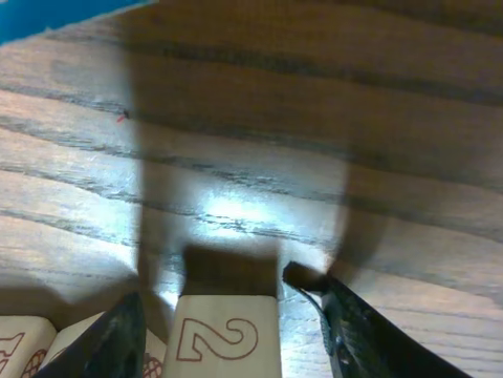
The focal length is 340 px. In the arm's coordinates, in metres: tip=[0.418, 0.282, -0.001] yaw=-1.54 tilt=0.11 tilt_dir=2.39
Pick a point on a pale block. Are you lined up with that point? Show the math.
Pale block: at (224, 334)
Where the gripper would land: (222, 312)
Error right in the picture ≈ 0.002 m
Error up in the picture ≈ 0.000 m
Picture right, in the arm's axes = (cos(yaw), sin(yaw)) = (cos(-1.54), sin(-1.54)) = (0.031, -1.000)
Picture up, in the arm's axes = (-sin(yaw), cos(yaw)) = (1.000, 0.031)
Move = error right × picture right + error up × picture up = 0.002 × (0.031, -1.000) + 0.000 × (1.000, 0.031) = (0.000, -0.002) m
New position = tip + move = (0.418, 0.282) + (0.000, -0.002) = (0.418, 0.280) m
Distance to move = √(0.000² + (-0.002)²) = 0.002 m
Lined up (within 0.02 m)? 0.002 < 0.02, so yes
